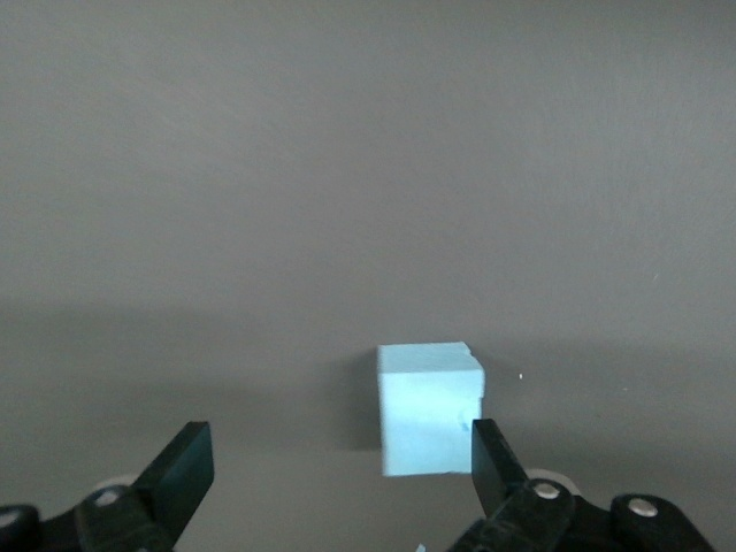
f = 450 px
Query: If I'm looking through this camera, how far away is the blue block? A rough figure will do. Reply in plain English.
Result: As far as I can tell, the blue block is 26 centimetres from the camera.
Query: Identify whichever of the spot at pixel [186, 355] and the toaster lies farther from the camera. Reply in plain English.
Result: I can't answer that: there isn't a toaster in the photo.
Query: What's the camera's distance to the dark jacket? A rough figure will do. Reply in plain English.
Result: I don't see a dark jacket.
